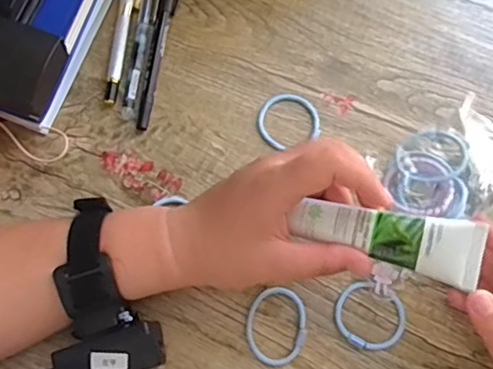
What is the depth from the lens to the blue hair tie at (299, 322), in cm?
40.1
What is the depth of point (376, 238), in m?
0.33
